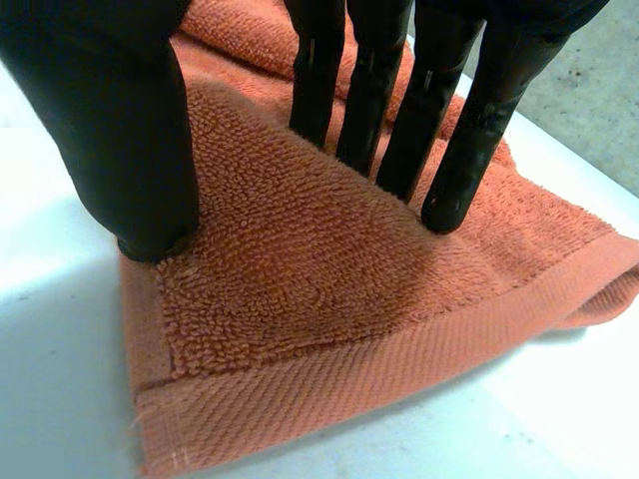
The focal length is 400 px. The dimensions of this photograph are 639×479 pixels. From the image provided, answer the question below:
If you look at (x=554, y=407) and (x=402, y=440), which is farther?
(x=554, y=407)

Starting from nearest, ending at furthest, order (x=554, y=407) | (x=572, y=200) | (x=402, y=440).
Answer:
1. (x=402, y=440)
2. (x=554, y=407)
3. (x=572, y=200)

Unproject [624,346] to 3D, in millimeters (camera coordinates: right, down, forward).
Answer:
(145, 52, 183)

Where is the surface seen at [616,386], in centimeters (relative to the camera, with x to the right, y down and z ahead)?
(12.2, 6.1, 15.8)

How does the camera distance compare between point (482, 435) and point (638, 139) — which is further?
point (638, 139)

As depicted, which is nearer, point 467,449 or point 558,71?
point 467,449

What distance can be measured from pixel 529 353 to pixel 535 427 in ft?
0.100

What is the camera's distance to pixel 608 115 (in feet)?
1.675

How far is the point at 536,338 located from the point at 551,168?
30.2cm

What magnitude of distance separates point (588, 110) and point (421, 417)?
57.7cm

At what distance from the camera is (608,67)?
496 millimetres

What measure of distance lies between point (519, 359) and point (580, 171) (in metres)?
0.415

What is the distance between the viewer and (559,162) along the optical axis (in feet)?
1.435

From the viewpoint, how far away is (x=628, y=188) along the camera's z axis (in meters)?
0.521

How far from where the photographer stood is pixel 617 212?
0.389 meters

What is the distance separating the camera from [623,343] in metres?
0.185

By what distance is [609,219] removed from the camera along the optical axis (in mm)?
345

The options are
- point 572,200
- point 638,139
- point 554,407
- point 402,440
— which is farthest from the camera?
point 638,139

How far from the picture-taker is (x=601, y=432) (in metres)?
0.135

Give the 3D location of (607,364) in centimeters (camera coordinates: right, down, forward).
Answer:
(12.5, 5.5, 16.7)

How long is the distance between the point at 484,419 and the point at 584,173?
45.3 centimetres

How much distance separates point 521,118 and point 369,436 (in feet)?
1.853

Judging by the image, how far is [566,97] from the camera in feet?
1.741
